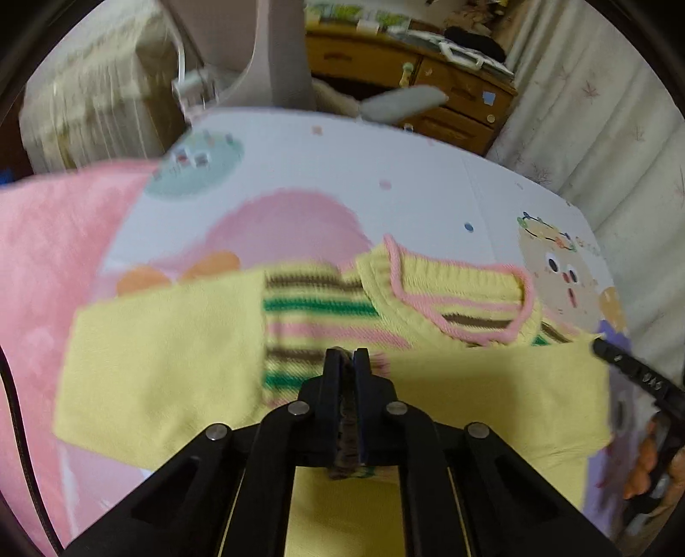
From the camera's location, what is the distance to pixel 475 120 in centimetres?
69.1

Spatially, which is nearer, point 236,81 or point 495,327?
point 495,327

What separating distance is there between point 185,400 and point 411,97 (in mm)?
502

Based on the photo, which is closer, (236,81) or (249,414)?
(249,414)

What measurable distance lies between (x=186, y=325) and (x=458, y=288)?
192 millimetres

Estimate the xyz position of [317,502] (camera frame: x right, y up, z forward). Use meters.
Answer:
(-0.013, -0.114, 0.108)

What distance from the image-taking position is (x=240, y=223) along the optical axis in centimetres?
19.2

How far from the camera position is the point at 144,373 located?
12.2 centimetres

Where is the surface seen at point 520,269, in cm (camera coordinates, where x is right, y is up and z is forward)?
(16.2, 2.0, 19.9)

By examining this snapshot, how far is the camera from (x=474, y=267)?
0.202m

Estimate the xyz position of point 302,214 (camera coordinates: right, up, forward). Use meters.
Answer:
(-0.031, 0.062, 0.204)

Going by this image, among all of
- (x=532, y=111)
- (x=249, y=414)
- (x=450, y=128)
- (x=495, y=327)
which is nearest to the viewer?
(x=249, y=414)

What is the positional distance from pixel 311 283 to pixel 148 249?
140 mm

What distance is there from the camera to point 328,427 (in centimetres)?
7.0

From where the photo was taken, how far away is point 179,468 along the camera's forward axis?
4.7 centimetres

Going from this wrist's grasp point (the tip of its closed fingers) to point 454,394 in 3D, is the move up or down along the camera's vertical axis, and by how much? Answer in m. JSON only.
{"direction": "down", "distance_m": 0.021}

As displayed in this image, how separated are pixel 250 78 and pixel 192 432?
397mm

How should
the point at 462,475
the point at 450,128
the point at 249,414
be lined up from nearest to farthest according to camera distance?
1. the point at 462,475
2. the point at 249,414
3. the point at 450,128

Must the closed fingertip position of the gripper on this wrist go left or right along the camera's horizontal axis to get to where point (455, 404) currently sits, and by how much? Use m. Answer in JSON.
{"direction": "right", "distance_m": 0.062}

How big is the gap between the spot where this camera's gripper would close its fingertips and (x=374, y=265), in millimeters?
70

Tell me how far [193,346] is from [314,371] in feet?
0.238

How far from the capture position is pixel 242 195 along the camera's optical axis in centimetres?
20.5

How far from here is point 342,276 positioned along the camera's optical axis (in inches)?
6.59

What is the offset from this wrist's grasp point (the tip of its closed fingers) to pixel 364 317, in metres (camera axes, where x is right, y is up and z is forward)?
(0.014, 0.019, 0.029)

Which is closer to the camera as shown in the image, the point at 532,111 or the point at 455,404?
the point at 455,404

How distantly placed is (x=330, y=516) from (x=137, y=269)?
21.4 cm

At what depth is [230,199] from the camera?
0.201 m
